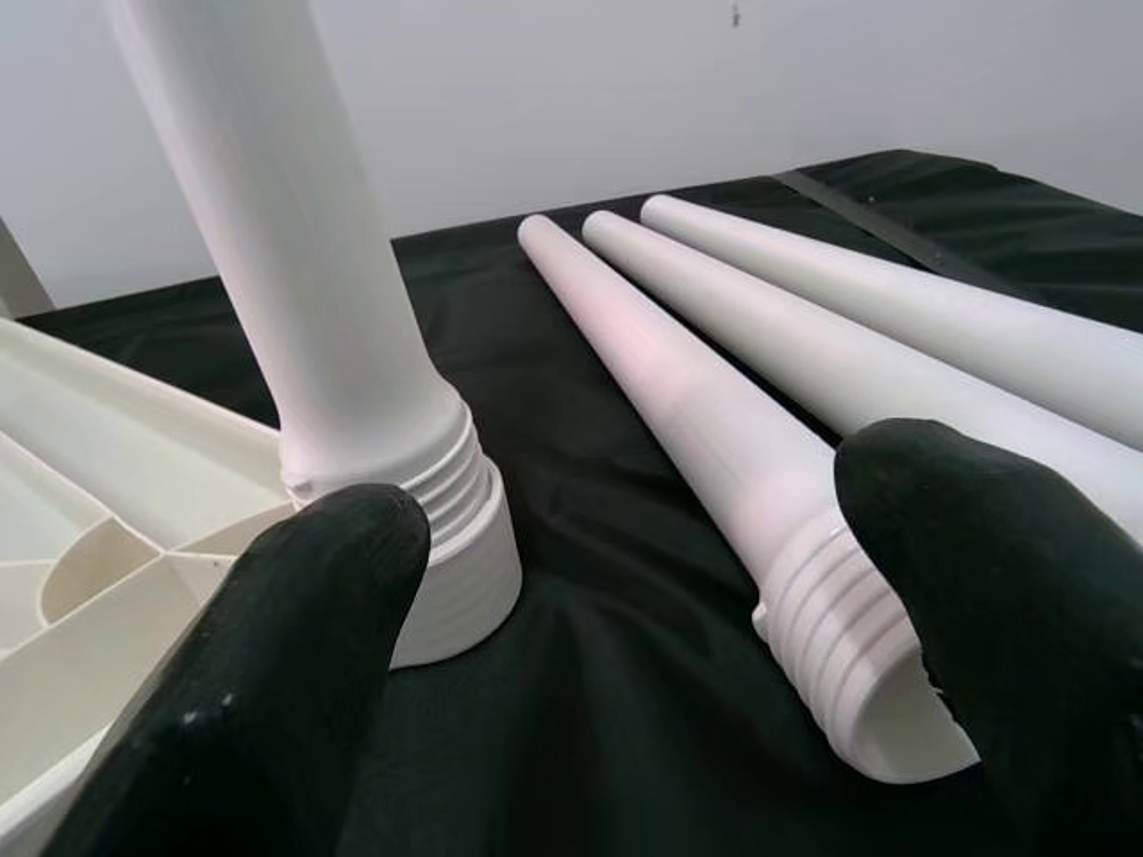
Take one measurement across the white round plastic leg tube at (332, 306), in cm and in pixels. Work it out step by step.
Physical span ≈ 3.3 cm
Endpoints: (250, 340), (400, 278)
Span in the image = √((400 - 250)² + (340 - 278)²) = 162 px
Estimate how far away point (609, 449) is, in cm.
26.7
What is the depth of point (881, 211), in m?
0.468
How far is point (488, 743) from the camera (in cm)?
16.9
